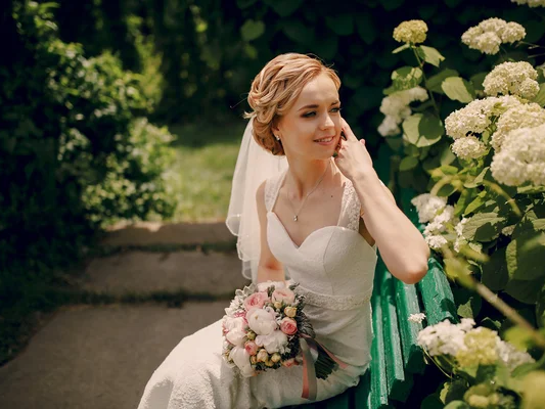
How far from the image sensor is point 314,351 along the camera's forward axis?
7.54ft

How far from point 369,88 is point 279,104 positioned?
2.25 meters

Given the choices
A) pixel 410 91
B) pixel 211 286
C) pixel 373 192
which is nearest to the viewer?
pixel 373 192

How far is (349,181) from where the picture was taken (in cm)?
252

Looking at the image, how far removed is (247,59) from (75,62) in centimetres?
486

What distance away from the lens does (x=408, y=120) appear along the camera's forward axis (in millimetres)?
3258

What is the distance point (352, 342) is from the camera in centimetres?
244

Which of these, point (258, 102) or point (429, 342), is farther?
point (258, 102)

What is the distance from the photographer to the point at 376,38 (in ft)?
14.4

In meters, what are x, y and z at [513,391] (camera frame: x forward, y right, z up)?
(1.51, 0.66, -0.51)

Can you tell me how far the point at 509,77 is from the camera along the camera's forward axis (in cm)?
231

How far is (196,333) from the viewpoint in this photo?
8.32 ft

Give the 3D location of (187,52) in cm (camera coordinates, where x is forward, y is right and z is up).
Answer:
(986, -150, 268)

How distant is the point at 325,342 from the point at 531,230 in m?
1.05

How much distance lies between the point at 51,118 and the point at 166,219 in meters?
1.55

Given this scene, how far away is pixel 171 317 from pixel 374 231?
7.71ft

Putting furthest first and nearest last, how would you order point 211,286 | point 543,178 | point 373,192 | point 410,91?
point 211,286 → point 410,91 → point 373,192 → point 543,178

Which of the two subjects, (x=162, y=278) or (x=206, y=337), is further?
(x=162, y=278)

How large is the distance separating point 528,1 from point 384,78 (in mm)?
1583

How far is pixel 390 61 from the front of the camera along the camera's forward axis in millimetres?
4299

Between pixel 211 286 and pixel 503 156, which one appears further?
pixel 211 286

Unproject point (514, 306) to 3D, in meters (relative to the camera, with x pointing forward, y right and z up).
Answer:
(2.16, 0.95, -0.40)

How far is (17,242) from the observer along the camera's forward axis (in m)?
4.67
